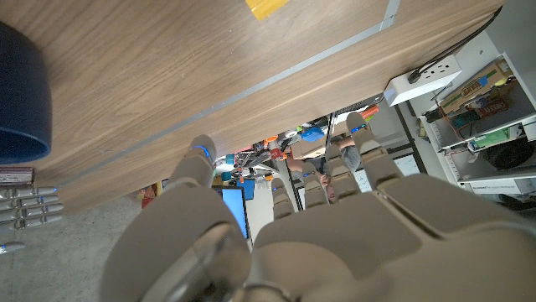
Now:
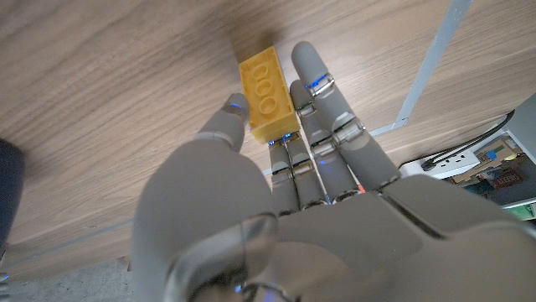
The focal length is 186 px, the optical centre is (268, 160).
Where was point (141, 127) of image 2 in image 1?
[144, 19]
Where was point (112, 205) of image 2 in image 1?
[123, 124]
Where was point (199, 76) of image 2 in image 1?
out of view
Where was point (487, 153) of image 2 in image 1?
[479, 80]
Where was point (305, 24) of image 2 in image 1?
out of view
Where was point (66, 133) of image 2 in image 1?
[75, 26]
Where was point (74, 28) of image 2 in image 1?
out of view
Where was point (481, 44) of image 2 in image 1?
out of view
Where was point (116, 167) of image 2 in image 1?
[124, 73]
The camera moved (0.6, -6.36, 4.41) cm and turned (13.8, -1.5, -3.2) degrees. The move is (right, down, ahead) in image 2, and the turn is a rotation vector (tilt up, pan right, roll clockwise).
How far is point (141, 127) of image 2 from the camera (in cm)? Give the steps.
In image 1: (144, 19)
Lens distortion: small, but non-square pixels can throw off triangulation
Depth: about 18.9 cm
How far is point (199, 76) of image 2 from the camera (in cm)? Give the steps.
In image 1: out of view, so can't triangulate
Depth: about 15.5 cm
